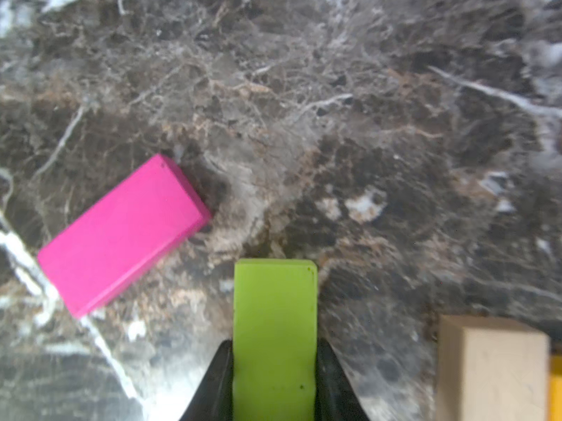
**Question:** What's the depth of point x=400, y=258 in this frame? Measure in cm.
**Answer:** 10.2 cm

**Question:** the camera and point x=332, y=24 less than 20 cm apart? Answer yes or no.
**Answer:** yes

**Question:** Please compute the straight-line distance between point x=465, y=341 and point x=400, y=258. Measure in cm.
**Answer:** 3.4 cm

